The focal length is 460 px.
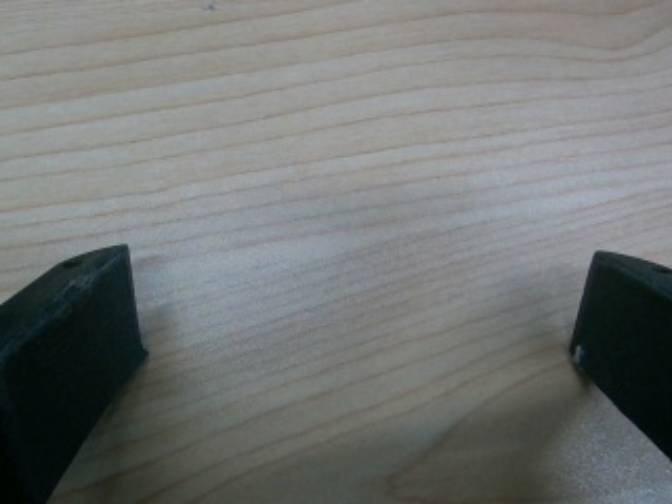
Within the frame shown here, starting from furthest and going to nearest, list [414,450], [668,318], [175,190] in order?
1. [175,190]
2. [414,450]
3. [668,318]

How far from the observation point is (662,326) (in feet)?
0.23

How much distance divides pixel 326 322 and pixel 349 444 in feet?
0.08

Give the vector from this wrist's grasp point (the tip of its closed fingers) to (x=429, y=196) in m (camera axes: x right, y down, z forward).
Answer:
(0.019, -0.021, 0.002)

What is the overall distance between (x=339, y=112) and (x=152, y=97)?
0.172ft

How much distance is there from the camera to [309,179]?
0.380 ft

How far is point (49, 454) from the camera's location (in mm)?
61

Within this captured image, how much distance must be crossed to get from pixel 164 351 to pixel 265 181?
0.05 meters

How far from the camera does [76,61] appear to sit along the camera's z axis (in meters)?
0.13

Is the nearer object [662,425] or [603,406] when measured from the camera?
[662,425]

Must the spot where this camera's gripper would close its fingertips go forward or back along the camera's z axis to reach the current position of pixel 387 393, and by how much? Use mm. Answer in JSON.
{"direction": "back", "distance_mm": 19}

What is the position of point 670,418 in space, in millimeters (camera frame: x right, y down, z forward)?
(50, 25, 70)

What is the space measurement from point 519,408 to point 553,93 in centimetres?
8.9

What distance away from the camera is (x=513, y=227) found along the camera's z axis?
0.11m

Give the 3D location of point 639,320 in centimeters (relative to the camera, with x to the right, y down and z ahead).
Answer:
(4.8, 1.1, 7.4)

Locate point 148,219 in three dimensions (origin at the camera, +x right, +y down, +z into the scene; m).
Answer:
(-0.046, -0.008, 0.109)

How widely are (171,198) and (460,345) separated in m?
0.08

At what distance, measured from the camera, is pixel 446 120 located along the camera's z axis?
126 mm

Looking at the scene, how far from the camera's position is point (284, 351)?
0.10m

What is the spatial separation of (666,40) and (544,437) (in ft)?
0.42

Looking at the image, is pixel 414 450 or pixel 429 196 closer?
pixel 414 450

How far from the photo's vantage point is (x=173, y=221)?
10.9cm

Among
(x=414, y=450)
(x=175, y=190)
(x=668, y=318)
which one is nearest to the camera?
(x=668, y=318)

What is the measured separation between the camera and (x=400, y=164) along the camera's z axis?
0.12m

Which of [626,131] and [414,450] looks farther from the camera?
[626,131]

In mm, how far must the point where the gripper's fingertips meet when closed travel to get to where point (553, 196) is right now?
55

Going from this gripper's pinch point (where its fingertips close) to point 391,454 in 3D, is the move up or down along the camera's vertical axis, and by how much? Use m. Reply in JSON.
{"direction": "down", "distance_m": 0.032}
